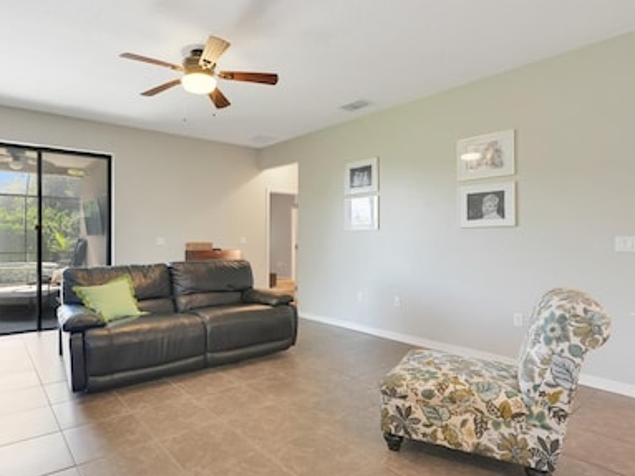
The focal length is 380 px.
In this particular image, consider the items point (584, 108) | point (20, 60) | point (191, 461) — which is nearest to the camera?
point (191, 461)

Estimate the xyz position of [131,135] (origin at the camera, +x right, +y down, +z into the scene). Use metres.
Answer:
(-2.71, -1.48, 5.14)

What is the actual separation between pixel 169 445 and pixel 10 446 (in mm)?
902

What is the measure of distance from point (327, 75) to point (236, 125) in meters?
1.93

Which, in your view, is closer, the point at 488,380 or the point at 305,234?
the point at 488,380

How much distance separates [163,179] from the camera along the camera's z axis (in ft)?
18.0

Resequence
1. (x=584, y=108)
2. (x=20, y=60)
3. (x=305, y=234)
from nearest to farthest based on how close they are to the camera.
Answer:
1. (x=20, y=60)
2. (x=584, y=108)
3. (x=305, y=234)

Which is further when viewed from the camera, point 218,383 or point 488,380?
point 218,383

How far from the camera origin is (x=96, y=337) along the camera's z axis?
2576mm

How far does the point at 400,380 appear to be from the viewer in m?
2.24

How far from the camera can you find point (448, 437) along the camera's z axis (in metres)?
2.15

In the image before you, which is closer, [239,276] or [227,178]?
[239,276]

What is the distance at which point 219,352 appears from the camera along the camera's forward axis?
131 inches

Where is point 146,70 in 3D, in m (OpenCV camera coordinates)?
(-1.61, -1.55, 3.35)

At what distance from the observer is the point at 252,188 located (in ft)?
22.0

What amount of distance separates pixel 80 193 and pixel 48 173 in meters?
0.45

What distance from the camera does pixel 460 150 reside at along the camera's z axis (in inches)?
168

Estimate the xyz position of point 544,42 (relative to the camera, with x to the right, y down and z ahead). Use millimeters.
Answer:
(1715, -1544, 3466)

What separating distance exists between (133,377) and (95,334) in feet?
1.55

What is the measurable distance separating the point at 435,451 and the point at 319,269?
138 inches

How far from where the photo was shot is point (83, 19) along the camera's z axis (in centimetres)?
249

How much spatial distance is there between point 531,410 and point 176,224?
494 cm

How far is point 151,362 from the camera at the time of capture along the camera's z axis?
2.87 metres
